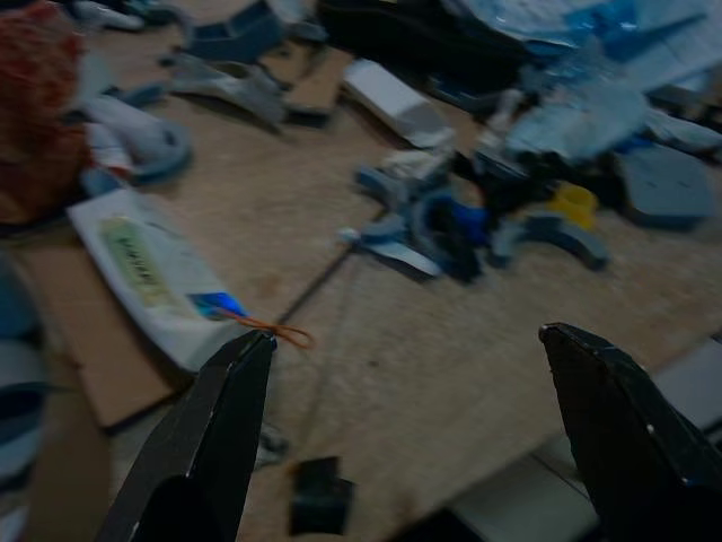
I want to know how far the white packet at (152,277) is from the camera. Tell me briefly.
About 8.6 inches from the camera.
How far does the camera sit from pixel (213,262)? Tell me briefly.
10.3 inches or so.
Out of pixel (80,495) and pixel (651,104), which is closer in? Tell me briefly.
Pixel (80,495) is closer to the camera.
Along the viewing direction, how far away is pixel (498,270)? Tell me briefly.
Roughly 10.4 inches from the viewpoint.
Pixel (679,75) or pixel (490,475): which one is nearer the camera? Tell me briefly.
That's pixel (490,475).
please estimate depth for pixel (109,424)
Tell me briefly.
About 7.6 inches from the camera.
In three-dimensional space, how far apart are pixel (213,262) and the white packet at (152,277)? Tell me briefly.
approx 1.8 inches
